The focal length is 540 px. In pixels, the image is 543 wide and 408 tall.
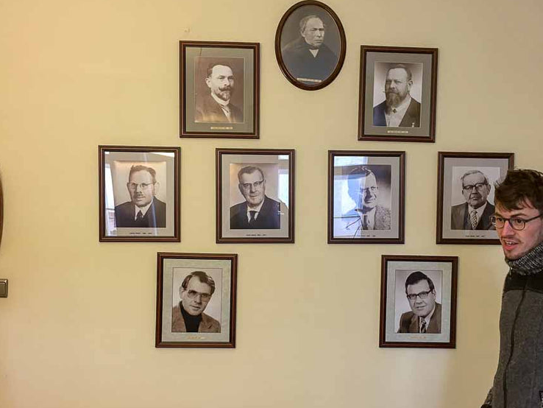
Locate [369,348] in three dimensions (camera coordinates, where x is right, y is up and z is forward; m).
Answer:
(0.40, -0.58, 2.12)

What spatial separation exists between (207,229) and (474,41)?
1311mm

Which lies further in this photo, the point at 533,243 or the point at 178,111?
the point at 178,111

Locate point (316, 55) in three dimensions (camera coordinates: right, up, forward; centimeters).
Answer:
(18, 58, 214)

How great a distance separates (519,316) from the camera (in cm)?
149

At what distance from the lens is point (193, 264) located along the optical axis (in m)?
2.12

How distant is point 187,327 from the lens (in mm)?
2117

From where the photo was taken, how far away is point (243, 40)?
2146 millimetres

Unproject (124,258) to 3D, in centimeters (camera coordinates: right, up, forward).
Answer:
(-57, -22, 214)

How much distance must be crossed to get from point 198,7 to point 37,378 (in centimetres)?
158

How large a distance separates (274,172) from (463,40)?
3.05 ft

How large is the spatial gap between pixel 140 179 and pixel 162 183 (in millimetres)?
83

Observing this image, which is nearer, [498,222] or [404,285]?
[498,222]

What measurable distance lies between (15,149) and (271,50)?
1065 mm

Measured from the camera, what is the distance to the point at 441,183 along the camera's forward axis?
2.12 meters

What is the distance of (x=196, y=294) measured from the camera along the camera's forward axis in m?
2.12

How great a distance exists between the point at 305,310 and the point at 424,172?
0.73 meters

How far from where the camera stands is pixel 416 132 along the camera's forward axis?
2.13 m

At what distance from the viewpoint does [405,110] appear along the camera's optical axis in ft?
6.99

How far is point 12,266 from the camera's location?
214cm
